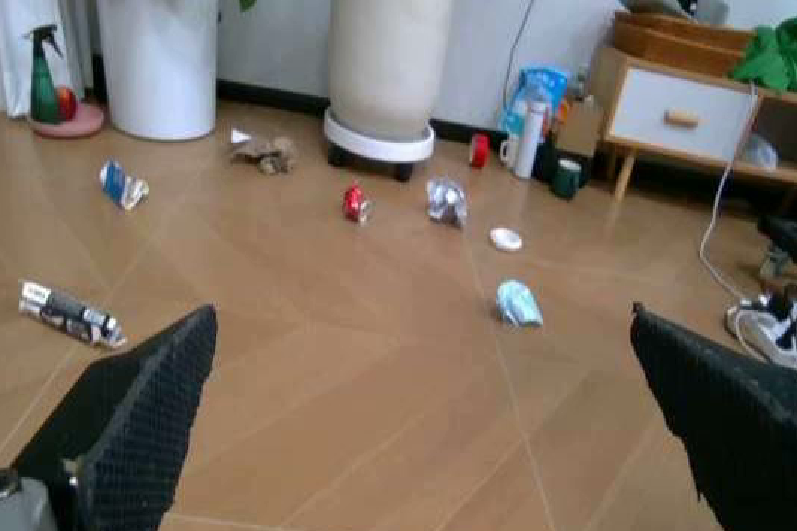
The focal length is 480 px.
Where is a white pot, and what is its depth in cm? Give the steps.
Location: (158, 33)
Edges: (102, 46), (217, 46)
Apparent span = 217 - 102 = 115 px
Actual span ~ 34.5 cm
Distance from the camera = focal length * actual span / apparent span = 480 * 34.5 / 115 = 144.0 cm
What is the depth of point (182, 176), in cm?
139.1
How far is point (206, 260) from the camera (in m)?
1.091
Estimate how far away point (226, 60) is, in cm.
195.3
